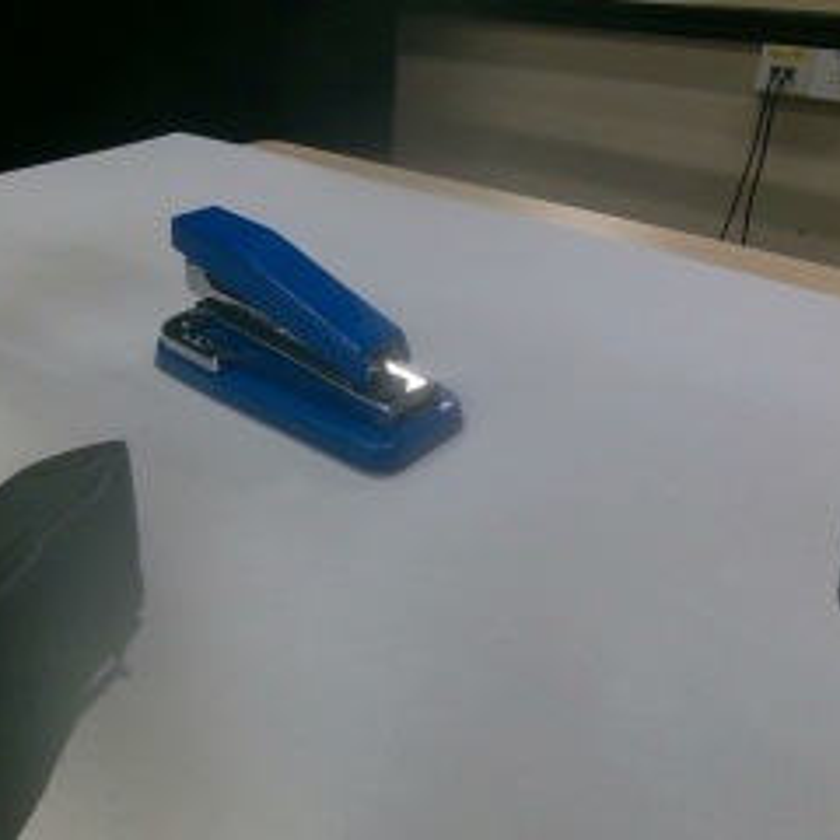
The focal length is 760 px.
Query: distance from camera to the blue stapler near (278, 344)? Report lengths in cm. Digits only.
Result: 28.5
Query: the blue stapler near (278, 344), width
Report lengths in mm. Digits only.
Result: 57
